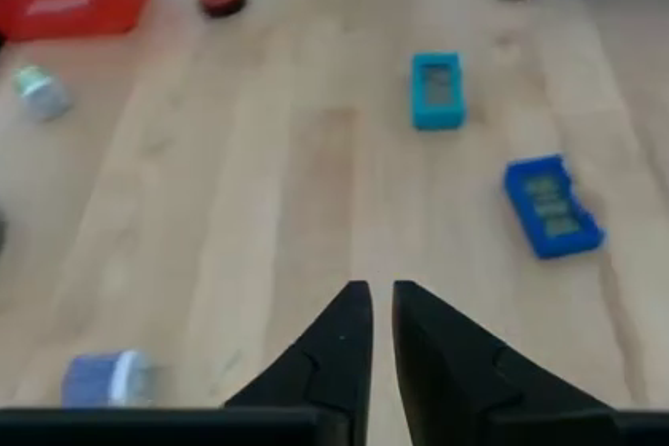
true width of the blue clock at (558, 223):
36 mm
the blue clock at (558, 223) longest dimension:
63 mm
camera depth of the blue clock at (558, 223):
293 mm
